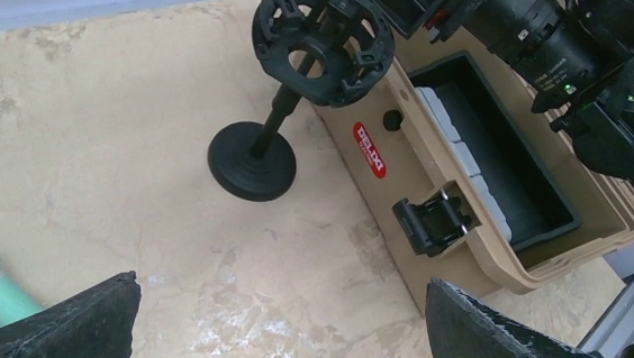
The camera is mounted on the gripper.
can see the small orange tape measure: 0
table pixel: [106, 158]
